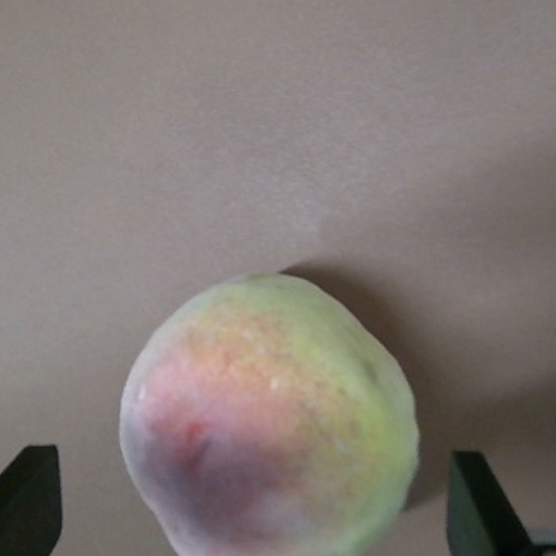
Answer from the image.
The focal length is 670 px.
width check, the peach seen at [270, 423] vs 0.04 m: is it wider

Yes.

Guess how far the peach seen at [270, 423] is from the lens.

14.5 cm.

